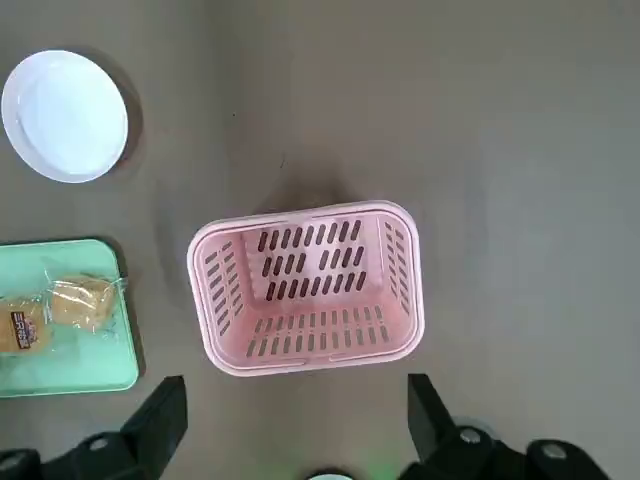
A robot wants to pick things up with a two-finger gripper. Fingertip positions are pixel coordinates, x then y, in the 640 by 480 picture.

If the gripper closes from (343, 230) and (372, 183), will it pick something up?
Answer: Yes

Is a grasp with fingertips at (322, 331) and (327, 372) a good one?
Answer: Yes

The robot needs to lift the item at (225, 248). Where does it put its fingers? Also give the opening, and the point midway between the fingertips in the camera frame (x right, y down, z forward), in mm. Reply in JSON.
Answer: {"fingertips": [[295, 199], [299, 228]], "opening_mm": 35, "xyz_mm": [-28, -34, 472]}

